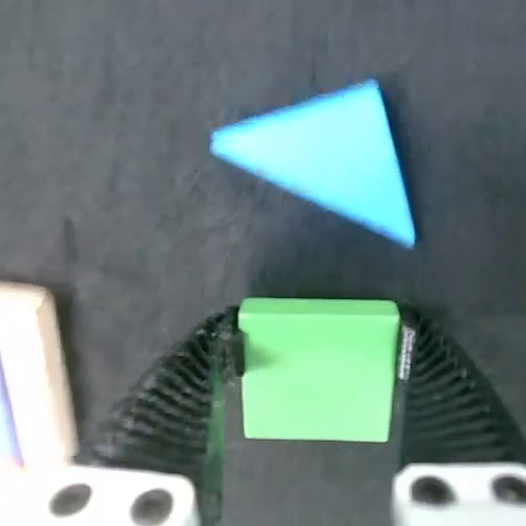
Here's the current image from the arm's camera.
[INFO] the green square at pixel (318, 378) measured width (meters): 0.037
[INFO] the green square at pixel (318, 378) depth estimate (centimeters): 12.3
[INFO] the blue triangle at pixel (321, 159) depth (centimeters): 10.2
